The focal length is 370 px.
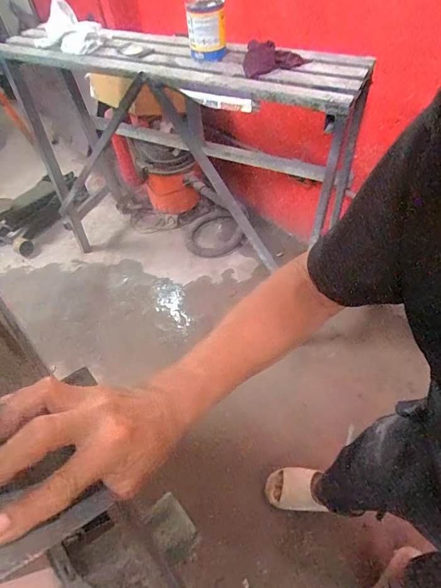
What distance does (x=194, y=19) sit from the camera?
1.071m

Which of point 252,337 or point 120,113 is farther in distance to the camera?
point 120,113

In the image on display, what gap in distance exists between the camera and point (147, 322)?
1635 millimetres

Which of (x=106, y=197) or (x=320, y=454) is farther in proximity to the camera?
(x=106, y=197)

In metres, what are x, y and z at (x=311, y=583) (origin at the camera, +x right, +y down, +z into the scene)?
(0.260, 0.830, 1.059)

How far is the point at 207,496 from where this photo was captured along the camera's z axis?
47.56 inches

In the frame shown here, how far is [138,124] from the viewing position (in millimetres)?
1630

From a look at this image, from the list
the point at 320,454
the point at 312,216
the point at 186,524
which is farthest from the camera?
the point at 312,216

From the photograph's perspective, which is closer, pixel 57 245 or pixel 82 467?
pixel 82 467

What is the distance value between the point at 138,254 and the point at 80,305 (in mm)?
401

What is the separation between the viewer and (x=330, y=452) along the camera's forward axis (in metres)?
1.351

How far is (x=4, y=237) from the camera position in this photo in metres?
1.896

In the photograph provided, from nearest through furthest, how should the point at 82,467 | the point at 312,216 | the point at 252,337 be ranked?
the point at 82,467 < the point at 252,337 < the point at 312,216

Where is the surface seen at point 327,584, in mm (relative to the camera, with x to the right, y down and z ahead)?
(306, 829, 1056)

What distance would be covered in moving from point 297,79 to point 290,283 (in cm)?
87.0

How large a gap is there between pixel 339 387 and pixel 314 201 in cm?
104.4

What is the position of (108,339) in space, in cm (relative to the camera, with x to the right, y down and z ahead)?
(-47.7, 19.1, 157.1)

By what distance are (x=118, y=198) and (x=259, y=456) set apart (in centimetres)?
148.2

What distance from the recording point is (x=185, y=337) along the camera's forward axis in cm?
159.7

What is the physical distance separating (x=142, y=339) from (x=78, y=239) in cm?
71.0

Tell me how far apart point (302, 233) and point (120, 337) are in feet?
3.662

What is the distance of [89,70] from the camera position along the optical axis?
117.8 cm

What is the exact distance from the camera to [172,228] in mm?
2017
